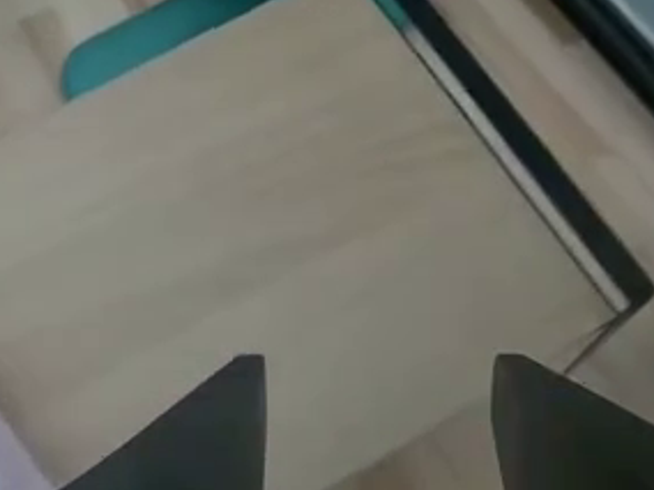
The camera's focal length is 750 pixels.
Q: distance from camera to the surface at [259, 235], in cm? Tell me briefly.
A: The surface at [259, 235] has a depth from the camera of 29.6 cm.
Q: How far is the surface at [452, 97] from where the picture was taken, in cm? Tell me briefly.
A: The range from the camera to the surface at [452, 97] is 31.8 cm.
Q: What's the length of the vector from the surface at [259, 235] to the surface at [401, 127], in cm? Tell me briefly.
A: Going straight from the surface at [259, 235] to the surface at [401, 127] covers 7.5 cm.
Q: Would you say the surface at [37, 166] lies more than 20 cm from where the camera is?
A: Yes
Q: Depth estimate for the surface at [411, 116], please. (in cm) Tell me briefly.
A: The z-distance from the camera to the surface at [411, 116] is 31.3 cm.
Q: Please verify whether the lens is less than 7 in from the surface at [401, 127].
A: No
